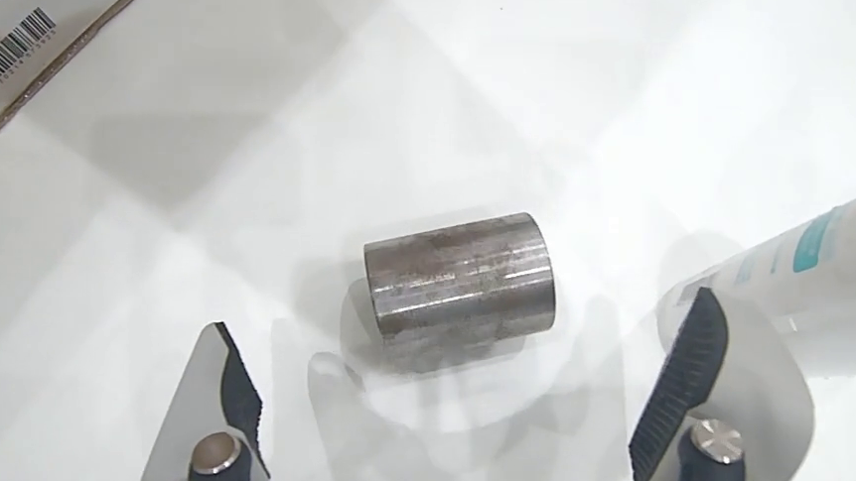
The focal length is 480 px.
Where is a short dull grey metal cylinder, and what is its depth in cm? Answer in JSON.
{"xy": [462, 299], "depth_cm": 11.0}
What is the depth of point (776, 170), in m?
0.18
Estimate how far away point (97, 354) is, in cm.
15.3
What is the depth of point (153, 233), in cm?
16.1
